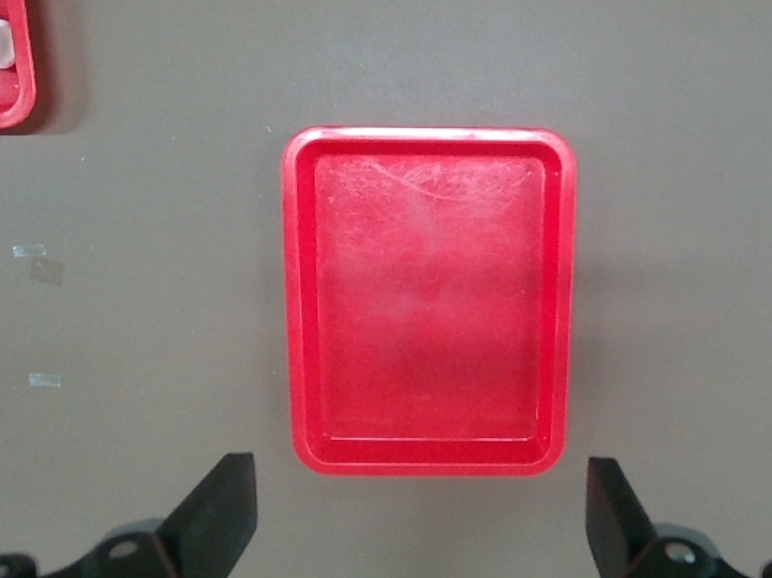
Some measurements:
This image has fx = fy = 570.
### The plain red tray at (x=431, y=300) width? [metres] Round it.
About 0.26 metres

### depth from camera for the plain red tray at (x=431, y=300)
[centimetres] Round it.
About 55 centimetres

